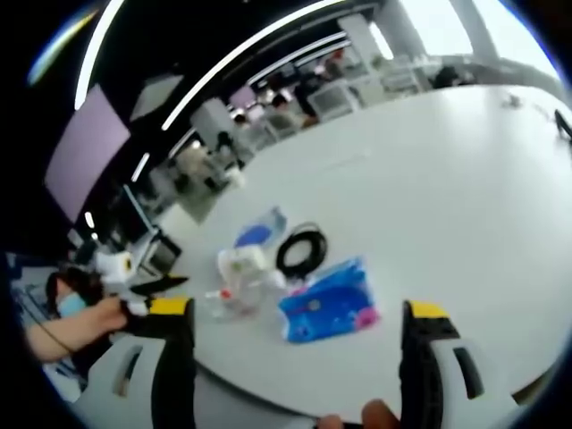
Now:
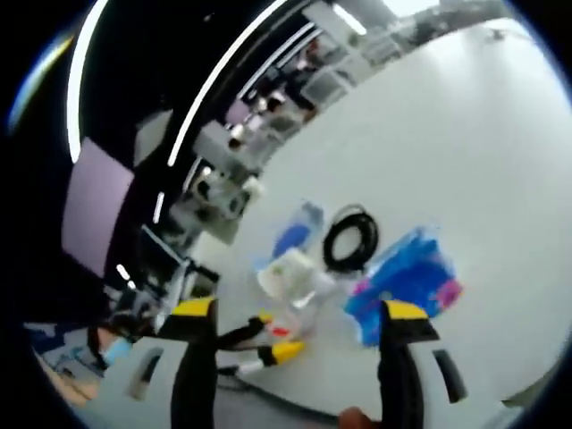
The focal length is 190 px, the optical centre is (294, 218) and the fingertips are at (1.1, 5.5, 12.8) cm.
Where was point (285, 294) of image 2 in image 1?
[238, 284]
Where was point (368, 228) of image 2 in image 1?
[319, 245]
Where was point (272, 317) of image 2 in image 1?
[220, 299]
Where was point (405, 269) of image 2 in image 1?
[336, 288]
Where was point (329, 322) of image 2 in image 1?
[265, 315]
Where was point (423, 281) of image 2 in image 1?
[348, 301]
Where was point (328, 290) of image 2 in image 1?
[273, 288]
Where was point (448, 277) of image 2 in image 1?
[368, 304]
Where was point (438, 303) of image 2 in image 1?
[354, 323]
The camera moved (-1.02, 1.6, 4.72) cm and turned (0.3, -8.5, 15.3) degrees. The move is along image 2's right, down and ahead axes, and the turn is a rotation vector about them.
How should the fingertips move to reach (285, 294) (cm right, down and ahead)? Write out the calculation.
In image 1: (238, 284)
Lens distortion: small
With the camera's turn undone = (238, 284) rotated by (-0.3, 8.5, -15.3) degrees = (286, 292)
Parallax in y = 292 - 294 = -2 px, too small to triangulate
Depth by eye ≈ 30.3 cm
Right of the camera ≈ -1.5 cm
Down from the camera ≈ 12.9 cm
From the fingertips = (right, down, depth) - fingertips = (-1.5, 12.9, 30.3) - (1.1, 5.5, 12.8) = (-2.6, 7.4, 17.5) cm
Is that point where the fingertips would close? no
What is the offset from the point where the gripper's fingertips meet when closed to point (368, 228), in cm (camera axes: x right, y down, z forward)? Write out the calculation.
In image 1: (319, 245)
Lens distortion: too large to triangulate
Depth by eye ≈ 27.4 cm
Right of the camera ≈ 11.3 cm
Down from the camera ≈ 1.5 cm
From the fingertips = (right, down, depth) - fingertips = (11.3, 1.5, 27.4) - (1.1, 5.5, 12.8) = (10.2, -4.0, 14.6) cm
Is that point where the fingertips would close? no
